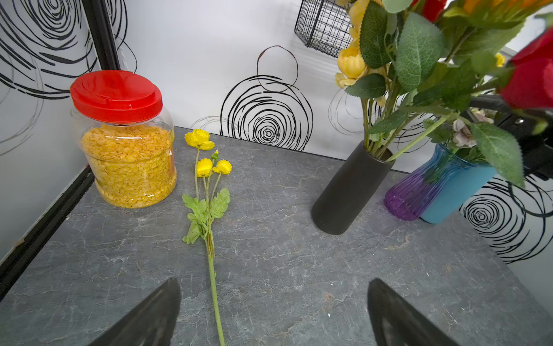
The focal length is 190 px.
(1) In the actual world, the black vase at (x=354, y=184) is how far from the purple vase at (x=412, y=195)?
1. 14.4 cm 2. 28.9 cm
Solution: 2. 28.9 cm
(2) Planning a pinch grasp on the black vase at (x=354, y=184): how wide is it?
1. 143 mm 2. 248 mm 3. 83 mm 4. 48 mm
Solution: 3. 83 mm
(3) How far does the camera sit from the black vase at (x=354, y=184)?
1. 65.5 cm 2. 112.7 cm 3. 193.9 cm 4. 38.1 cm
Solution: 4. 38.1 cm
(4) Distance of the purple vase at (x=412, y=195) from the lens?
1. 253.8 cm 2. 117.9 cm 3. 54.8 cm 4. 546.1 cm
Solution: 3. 54.8 cm
